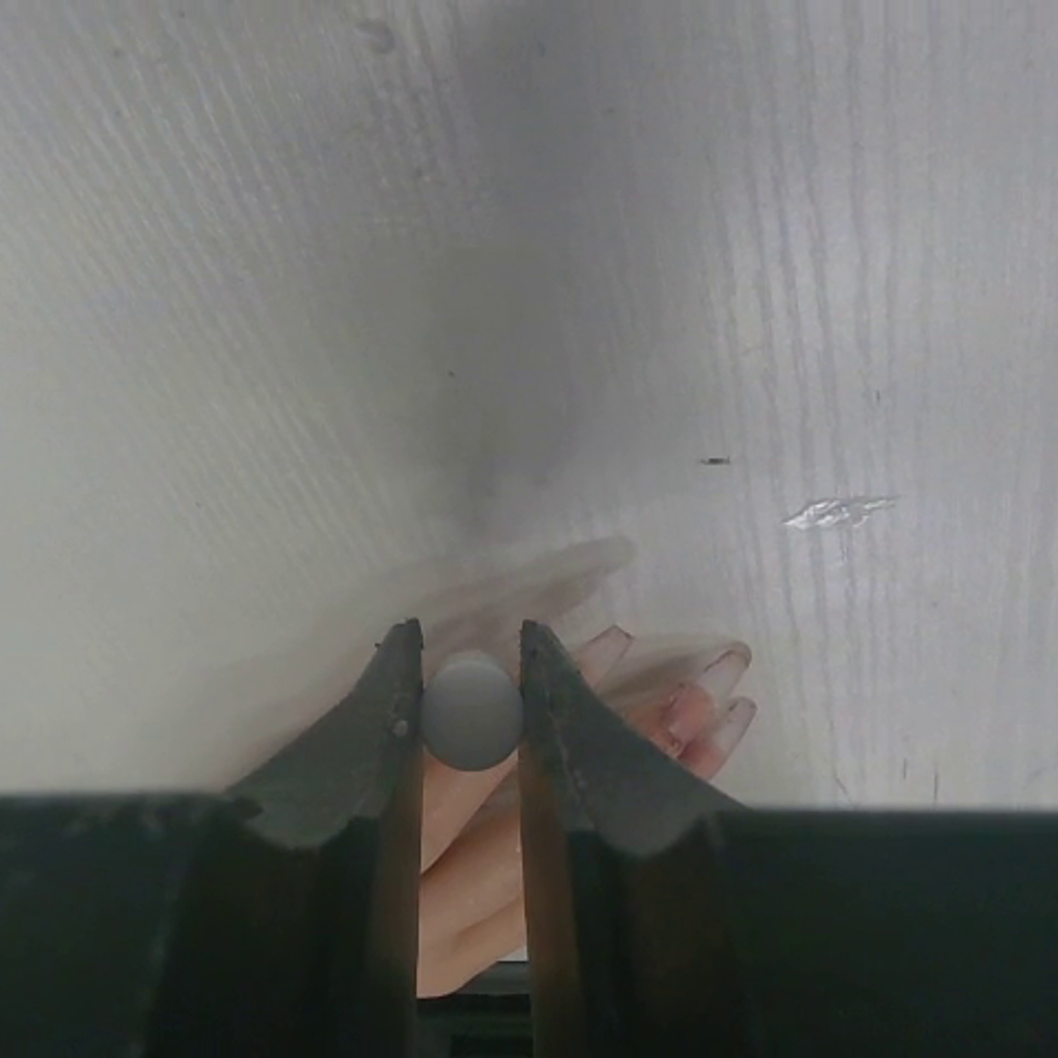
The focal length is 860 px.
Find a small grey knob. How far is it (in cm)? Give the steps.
Position in the image: (477, 710)
Opposite edges: (471, 653), (471, 770)
Span in the image = 770 - 653 = 117 px
Actual span ~ 1.8 cm
Distance from the camera = focal length * actual span / span in the image = 860 * 1.8 / 117 = 13.2 cm
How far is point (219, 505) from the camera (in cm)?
17.1
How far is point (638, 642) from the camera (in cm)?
17.8
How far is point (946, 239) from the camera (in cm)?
12.0
